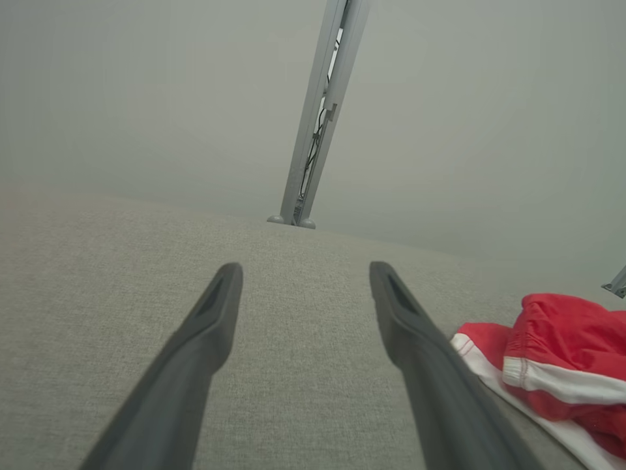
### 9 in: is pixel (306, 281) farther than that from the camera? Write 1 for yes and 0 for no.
1

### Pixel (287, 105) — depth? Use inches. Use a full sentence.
The scene depth at pixel (287, 105) is 24.6 in.

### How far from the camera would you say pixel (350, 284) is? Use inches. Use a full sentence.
The depth of pixel (350, 284) is 13.1 in.

